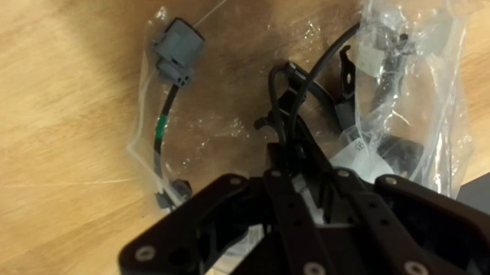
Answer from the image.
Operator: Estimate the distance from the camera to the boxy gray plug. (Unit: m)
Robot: 0.161 m.
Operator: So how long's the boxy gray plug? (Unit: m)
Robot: 0.036 m.
